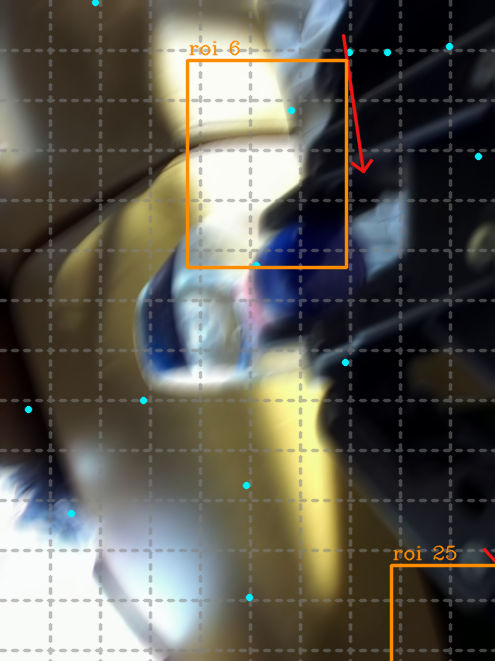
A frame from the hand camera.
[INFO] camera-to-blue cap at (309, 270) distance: 0.149 m
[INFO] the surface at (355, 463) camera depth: 0.108 m
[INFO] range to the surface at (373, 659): 0.473 m
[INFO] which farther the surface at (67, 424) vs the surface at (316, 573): The surface at (67, 424)
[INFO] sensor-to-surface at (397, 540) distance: 0.507 m
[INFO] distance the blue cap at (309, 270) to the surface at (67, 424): 0.551 m
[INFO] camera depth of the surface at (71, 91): 0.517 m
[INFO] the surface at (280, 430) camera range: 0.452 m
